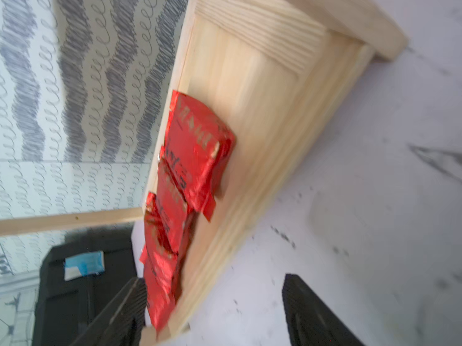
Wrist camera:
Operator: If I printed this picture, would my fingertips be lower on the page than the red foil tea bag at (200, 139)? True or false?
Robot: True
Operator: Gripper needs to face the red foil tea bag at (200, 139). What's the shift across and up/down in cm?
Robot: Left by 0.9 cm and up by 4.3 cm
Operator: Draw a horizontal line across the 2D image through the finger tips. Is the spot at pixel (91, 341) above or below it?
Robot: Below
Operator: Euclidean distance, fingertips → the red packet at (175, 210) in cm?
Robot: 8.5 cm
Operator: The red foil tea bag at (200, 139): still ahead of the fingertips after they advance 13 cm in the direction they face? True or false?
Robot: False
